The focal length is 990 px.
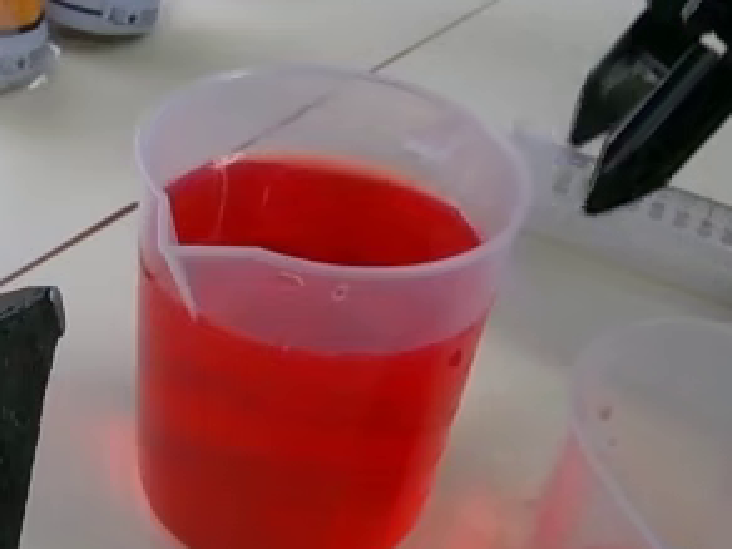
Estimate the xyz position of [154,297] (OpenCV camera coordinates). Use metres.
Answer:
(-0.046, 0.005, 0.212)

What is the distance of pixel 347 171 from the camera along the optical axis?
26.5 centimetres

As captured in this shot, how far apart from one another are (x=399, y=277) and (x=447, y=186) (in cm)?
6.3

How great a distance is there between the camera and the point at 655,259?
0.381 m

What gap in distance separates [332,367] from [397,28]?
38.0 centimetres

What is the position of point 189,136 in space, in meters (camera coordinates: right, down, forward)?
(-0.044, -0.034, 0.244)

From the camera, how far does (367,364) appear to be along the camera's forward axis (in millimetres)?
209

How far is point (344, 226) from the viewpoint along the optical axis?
0.266 m

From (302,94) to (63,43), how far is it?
246 millimetres

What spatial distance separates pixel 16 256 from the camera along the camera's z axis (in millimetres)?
330

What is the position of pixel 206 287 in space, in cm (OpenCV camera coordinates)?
(-3.2, 0.2, 19.9)

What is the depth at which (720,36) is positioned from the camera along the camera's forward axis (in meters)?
0.345

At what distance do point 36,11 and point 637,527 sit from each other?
0.342m

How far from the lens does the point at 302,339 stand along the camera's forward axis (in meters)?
0.202

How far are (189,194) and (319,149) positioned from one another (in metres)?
0.042

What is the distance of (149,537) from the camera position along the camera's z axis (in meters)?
0.251

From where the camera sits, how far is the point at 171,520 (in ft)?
0.798
